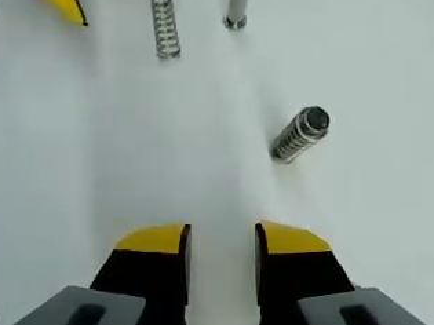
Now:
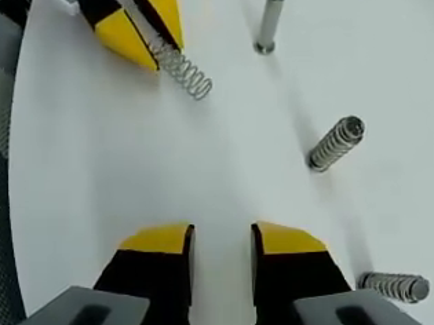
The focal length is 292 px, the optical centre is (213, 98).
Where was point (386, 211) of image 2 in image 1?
[354, 211]
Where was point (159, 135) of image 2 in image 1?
[114, 113]
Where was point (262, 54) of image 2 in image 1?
[232, 29]
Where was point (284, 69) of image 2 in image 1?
[254, 47]
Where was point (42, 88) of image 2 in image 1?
[6, 61]
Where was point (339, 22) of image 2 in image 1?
[323, 0]
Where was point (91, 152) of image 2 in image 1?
[47, 127]
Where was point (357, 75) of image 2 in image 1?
[337, 58]
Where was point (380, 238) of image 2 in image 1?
[345, 240]
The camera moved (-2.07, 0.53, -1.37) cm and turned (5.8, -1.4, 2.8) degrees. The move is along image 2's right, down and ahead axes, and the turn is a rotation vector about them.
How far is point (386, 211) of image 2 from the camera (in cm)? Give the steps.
Match in image 1: (354, 211)
Lens distortion: too large to triangulate
Estimated depth: about 16.0 cm
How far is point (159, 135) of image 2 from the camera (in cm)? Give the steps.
Match in image 1: (114, 113)
Lens distortion: small
With the camera's turn undone = (114, 113) rotated by (-5.8, 1.4, -2.8) degrees = (122, 147)
Disparity in x = 122 - 159 = -37 px
Pixels from centre = 122 - 213 = -91 px
Depth = (focal length * move right - pixels from centre * move ahead) / disparity = (292 * (-2.07) - (-91) * (-1.37)) / (-37) = (-604.44 - 124.67) / (-37) = -729.11 / (-37) = 19.7 cm
